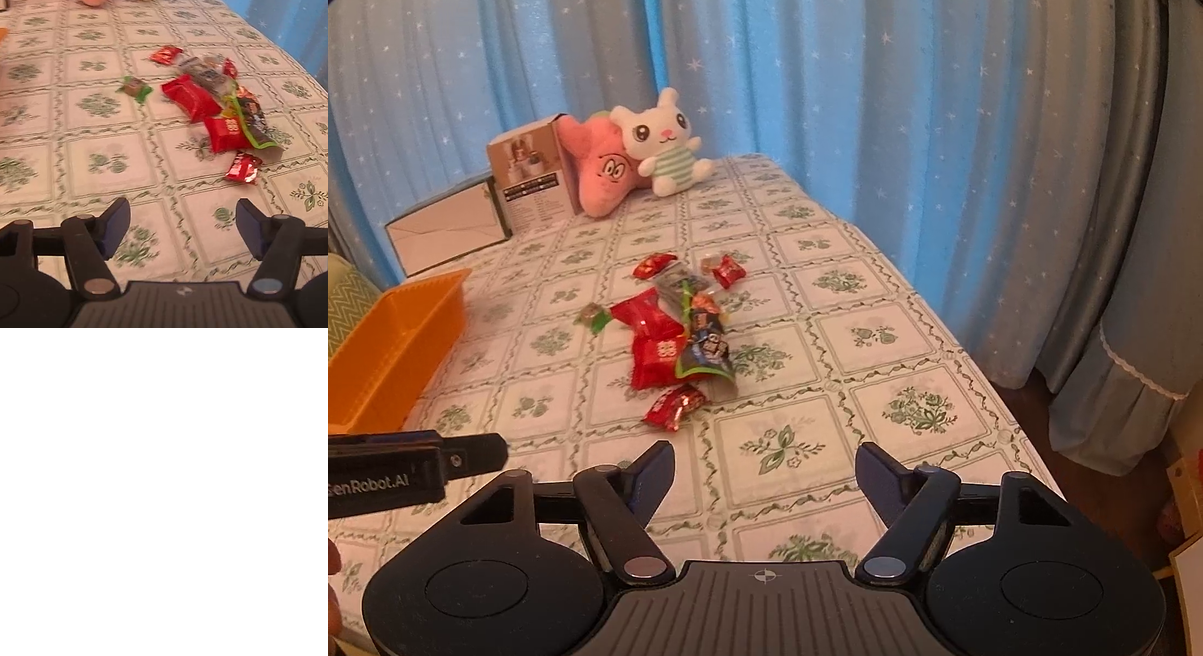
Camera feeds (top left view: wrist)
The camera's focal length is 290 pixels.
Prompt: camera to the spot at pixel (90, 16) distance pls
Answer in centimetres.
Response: The spot at pixel (90, 16) sits about 47.9 centimetres away.

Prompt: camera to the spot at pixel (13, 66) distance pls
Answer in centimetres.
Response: The spot at pixel (13, 66) sits about 36.2 centimetres away.

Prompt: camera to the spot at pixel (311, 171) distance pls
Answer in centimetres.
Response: The spot at pixel (311, 171) sits about 30.5 centimetres away.

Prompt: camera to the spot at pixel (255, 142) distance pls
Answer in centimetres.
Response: The spot at pixel (255, 142) sits about 28.0 centimetres away.

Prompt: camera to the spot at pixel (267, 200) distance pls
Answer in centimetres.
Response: The spot at pixel (267, 200) sits about 27.6 centimetres away.

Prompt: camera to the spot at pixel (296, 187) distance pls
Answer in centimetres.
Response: The spot at pixel (296, 187) sits about 28.9 centimetres away.

